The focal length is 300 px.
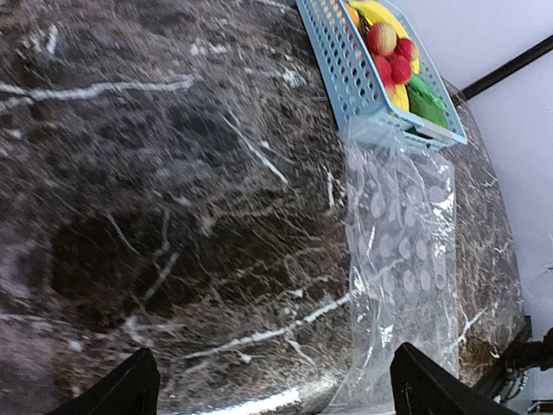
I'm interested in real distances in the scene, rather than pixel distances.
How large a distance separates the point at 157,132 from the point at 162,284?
4.78 inches

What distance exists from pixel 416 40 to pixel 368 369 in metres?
0.506

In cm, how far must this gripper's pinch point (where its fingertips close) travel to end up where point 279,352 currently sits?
14.2

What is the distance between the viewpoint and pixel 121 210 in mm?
196

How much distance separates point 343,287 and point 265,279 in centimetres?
8.4

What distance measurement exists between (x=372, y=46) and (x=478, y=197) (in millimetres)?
420

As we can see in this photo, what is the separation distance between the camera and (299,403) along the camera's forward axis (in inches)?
8.37

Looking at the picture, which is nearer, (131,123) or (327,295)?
(131,123)

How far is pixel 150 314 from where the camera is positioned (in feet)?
0.604

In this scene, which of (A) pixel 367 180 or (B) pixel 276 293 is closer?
(B) pixel 276 293

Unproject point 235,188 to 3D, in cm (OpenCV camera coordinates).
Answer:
(-2.8, -1.7, 24.7)

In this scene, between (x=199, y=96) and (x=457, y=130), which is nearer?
(x=199, y=96)

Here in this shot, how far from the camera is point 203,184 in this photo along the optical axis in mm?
234

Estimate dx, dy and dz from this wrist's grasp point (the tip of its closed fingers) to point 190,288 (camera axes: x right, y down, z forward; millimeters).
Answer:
(-59, 3, 112)

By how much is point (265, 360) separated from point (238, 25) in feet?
1.188

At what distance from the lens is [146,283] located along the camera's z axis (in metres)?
0.190

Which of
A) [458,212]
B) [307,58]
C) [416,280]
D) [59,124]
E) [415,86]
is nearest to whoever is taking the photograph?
[59,124]

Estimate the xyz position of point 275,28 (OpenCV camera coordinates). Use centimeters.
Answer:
(0.8, -24.2, 34.9)

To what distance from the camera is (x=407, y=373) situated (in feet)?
0.265

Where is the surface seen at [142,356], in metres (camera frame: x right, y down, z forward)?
(-0.043, 0.050, 0.086)

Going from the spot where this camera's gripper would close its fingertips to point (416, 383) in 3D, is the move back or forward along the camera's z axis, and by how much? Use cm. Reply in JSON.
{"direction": "back", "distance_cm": 1.8}

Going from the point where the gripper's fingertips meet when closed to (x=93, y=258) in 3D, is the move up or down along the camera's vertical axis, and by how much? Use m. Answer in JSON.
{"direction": "up", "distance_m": 0.020}

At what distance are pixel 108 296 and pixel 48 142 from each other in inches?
4.92

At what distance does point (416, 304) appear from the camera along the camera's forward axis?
12.56 inches

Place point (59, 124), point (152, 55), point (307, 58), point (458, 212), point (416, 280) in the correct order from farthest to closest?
point (458, 212) → point (307, 58) → point (416, 280) → point (152, 55) → point (59, 124)

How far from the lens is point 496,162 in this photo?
70.7cm

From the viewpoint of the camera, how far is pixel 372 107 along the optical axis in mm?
282
